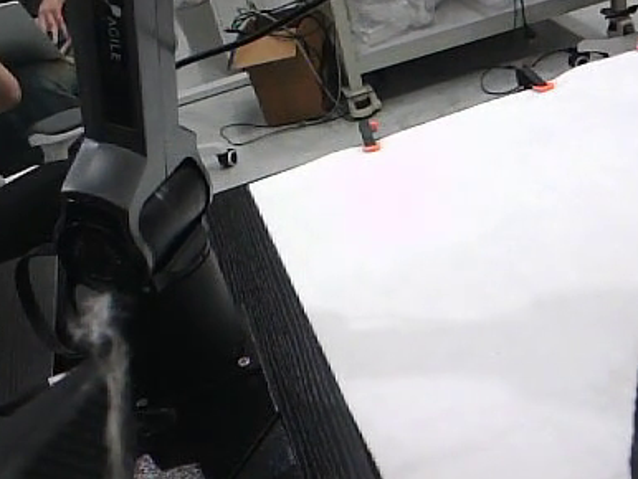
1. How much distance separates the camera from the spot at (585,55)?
278.6 cm.
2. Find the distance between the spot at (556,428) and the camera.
48.9 cm.
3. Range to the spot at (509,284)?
61.5 cm.
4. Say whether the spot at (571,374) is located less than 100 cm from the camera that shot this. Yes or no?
Yes.
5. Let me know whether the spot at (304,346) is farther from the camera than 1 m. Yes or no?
No.
